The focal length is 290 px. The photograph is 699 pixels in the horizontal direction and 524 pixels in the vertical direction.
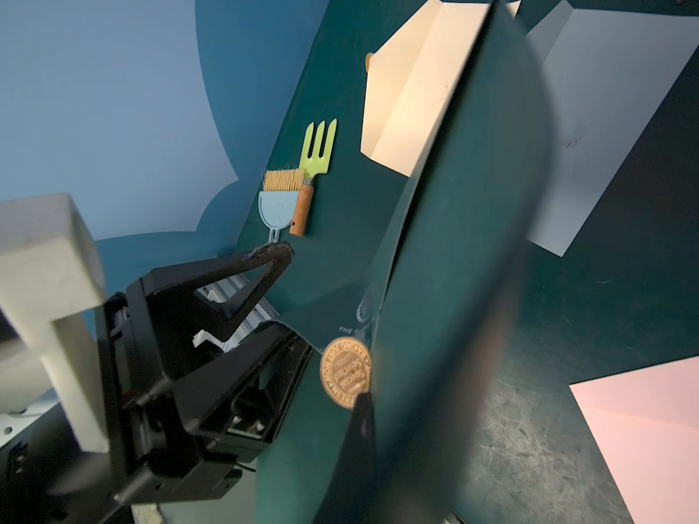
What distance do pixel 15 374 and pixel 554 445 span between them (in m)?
0.358

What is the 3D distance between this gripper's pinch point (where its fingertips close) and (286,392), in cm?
7.0

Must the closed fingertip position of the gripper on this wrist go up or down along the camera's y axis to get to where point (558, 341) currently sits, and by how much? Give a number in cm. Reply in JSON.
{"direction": "down", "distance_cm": 2.3}

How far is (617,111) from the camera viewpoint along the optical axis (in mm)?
254

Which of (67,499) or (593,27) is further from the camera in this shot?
(593,27)

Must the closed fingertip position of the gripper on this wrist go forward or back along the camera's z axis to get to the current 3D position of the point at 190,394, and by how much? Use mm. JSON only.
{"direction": "forward", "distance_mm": 29}

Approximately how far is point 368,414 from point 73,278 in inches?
3.76

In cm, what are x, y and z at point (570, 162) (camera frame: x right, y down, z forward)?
(21.8, -9.1, 27.4)

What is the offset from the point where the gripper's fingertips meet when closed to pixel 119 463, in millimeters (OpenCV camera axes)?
(-95, 28, 26)

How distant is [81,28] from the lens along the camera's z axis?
1.282ft

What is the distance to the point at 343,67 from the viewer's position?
487 mm

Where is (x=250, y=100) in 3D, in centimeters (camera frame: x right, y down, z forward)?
(-18.5, -28.7, 55.1)

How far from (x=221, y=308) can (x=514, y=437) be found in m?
0.288

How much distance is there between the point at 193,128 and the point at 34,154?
0.207 m

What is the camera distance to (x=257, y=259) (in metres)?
0.185

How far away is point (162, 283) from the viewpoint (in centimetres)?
15.9

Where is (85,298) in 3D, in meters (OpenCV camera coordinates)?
(-0.083, 0.010, 0.098)

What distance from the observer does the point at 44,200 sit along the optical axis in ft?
0.314

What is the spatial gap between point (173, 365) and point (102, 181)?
0.498 metres

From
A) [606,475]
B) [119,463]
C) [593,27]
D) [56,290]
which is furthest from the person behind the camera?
[593,27]

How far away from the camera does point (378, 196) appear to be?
0.415m

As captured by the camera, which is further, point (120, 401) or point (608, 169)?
point (608, 169)

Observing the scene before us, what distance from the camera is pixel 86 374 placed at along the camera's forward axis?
0.119m

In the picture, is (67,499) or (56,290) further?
(67,499)

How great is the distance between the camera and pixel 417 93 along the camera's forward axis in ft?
1.282

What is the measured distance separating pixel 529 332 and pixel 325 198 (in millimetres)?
333

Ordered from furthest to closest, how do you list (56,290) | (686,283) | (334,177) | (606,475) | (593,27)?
1. (334,177)
2. (593,27)
3. (606,475)
4. (686,283)
5. (56,290)
